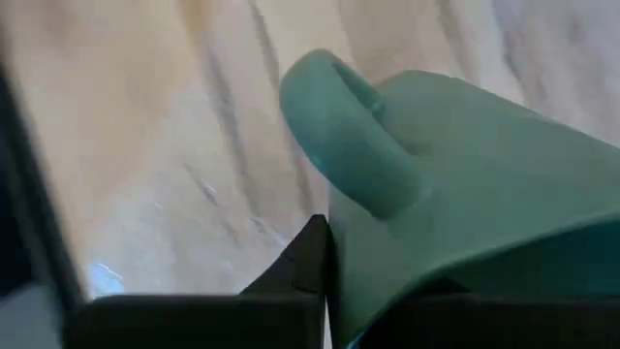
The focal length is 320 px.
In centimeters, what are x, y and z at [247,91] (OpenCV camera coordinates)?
(-3.7, -5.0, 18.5)

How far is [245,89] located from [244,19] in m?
0.042

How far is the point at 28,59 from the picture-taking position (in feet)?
0.579

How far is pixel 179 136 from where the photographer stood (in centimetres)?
18.3

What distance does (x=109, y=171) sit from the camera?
7.08 inches

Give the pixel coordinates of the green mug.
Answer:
(465,184)

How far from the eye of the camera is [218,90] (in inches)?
7.26

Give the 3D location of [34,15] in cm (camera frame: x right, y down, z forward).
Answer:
(-15.6, -9.1, 17.7)

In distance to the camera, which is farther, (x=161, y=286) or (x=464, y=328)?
(x=161, y=286)

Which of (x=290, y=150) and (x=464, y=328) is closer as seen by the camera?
(x=464, y=328)

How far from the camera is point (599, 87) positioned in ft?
0.675

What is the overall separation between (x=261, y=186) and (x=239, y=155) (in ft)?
0.072

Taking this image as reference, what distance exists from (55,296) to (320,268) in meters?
0.186

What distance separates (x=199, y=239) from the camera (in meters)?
0.184

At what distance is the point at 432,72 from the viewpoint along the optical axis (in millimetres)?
192

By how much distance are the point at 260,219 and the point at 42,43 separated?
0.159 metres

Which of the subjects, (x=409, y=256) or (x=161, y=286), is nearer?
(x=409, y=256)

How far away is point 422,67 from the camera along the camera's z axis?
194 millimetres
